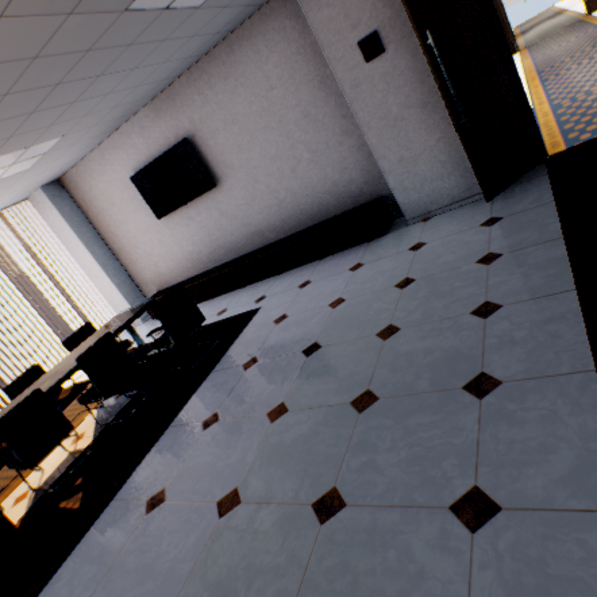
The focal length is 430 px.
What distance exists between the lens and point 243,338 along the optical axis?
16.2ft

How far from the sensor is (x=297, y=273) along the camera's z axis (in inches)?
234

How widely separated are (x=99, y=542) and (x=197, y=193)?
4.84m

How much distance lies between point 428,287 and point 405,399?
1334 millimetres

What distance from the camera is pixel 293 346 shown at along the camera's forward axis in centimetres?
411

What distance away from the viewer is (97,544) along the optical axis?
3.08 meters

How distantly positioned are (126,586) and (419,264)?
3.38 m

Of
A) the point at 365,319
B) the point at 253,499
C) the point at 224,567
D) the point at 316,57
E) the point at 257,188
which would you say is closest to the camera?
the point at 224,567

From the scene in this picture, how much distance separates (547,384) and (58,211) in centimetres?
791

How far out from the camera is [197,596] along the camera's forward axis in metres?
2.26

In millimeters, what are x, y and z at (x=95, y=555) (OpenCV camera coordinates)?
(-1379, 1734, 2989)

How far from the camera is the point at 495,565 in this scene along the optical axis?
5.49 ft

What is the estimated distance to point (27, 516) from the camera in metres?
3.98

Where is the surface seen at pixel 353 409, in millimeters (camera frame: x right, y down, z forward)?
(355, 720, 2865)

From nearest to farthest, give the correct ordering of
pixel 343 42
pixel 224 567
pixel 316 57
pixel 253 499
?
1. pixel 224 567
2. pixel 253 499
3. pixel 343 42
4. pixel 316 57

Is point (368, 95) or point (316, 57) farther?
point (316, 57)

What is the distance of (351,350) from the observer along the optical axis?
3499 millimetres

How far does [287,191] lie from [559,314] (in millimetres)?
4209

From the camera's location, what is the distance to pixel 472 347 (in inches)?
109

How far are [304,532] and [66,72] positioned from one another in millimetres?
3836

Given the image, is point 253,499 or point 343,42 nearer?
point 253,499

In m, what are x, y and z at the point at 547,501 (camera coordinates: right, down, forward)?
(0.98, 0.80, 1.76)

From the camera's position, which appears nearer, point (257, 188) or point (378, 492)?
point (378, 492)
